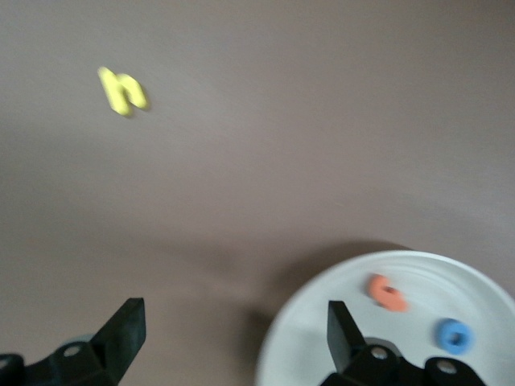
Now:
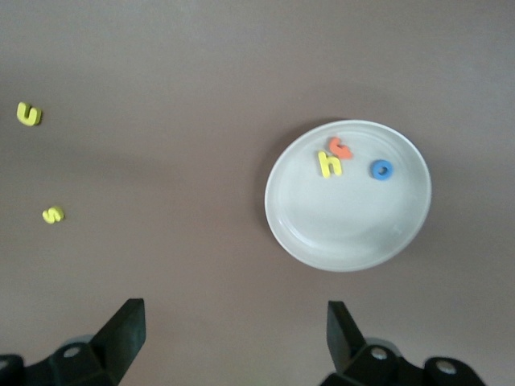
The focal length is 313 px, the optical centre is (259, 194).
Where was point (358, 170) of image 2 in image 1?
[414, 331]
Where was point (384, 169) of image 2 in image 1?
[457, 336]
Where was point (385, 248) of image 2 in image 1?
out of view
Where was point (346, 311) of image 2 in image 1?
on the gripper
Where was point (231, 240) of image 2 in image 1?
out of view
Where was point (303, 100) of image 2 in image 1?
[340, 208]
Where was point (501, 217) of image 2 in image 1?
out of view
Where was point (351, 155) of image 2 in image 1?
[404, 306]
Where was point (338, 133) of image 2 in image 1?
[391, 268]
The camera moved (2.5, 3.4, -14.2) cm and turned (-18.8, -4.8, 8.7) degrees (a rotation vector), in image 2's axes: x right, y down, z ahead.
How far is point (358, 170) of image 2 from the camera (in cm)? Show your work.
Same point in image 1: (414, 331)
Lens distortion: small
Without the rotation = (414, 331) rotated by (18.8, 4.8, -8.7) degrees = (447, 199)
Shift in x = 447 - 358 = 89 px
Pixels from centre = 447 - 259 = 188 px
Depth = (focal length * move right - pixels from centre * move ahead) / shift = (313 * 2.5 - 188 * (-14.2)) / 89 = (782.5 - (-2669.6)) / 89 = 3452.1 / 89 = 38.8 cm
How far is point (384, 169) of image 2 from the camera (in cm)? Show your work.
Same point in image 1: (457, 336)
Lens distortion: small
Without the rotation = (457, 336) rotated by (18.8, 4.8, -8.7) degrees = (491, 198)
Shift in x = 491 - 384 = 107 px
Pixels from centre = 491 - 259 = 232 px
Depth = (focal length * move right - pixels from centre * move ahead) / shift = (313 * 2.5 - 232 * (-14.2)) / 107 = (782.5 - (-3294.4)) / 107 = 4076.9 / 107 = 38.1 cm
